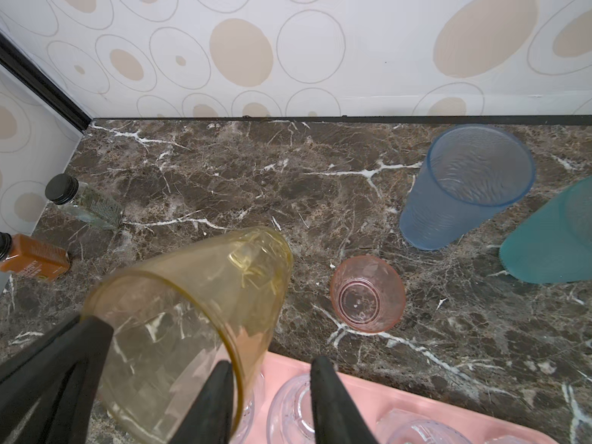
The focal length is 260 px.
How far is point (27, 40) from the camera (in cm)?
45.8
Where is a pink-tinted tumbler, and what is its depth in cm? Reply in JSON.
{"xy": [367, 288], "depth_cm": 33.2}
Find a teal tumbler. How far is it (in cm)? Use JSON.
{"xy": [575, 242], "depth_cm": 21.7}
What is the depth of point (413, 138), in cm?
40.7
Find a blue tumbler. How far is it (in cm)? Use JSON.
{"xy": [481, 155], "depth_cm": 24.2}
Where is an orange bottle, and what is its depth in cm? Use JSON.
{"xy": [18, 253], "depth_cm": 37.0}
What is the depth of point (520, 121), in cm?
38.6
